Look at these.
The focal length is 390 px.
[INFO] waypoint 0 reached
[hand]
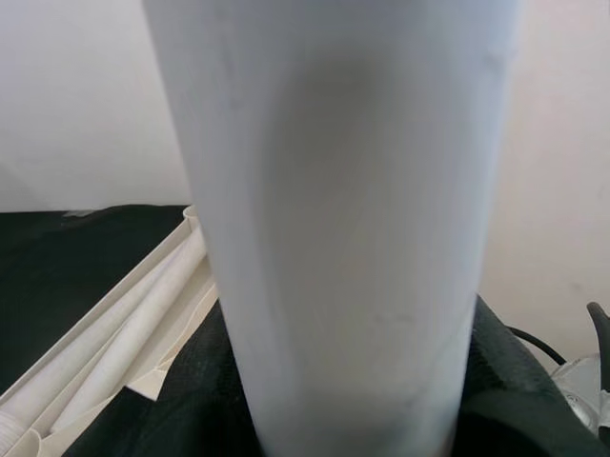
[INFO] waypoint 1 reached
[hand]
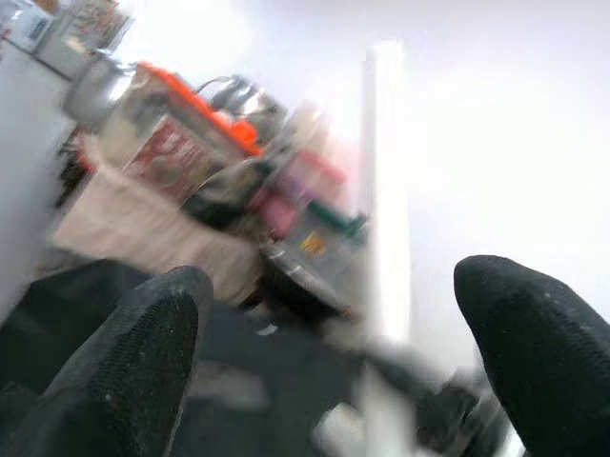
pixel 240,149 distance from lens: 42 inches.
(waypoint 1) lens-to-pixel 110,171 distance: 36 inches.
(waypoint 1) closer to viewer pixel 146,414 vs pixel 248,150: Pixel 146,414.
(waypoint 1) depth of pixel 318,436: 22 inches.
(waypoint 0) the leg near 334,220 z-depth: 2 inches.
